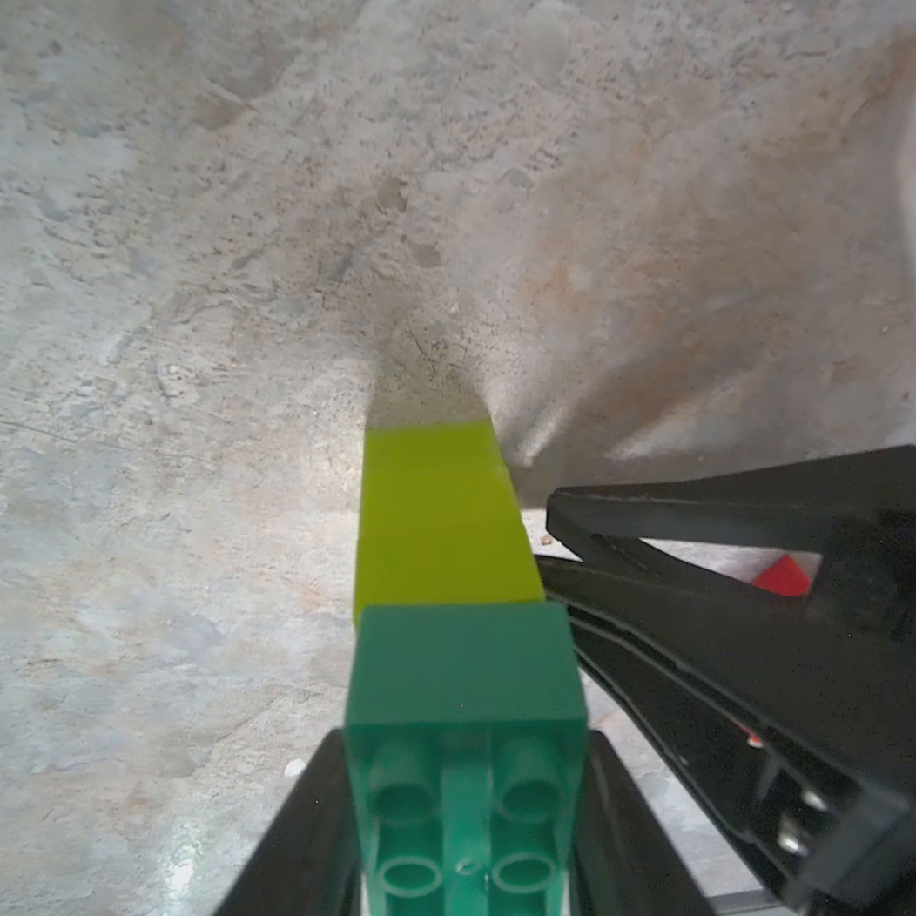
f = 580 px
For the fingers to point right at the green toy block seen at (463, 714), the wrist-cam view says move up.
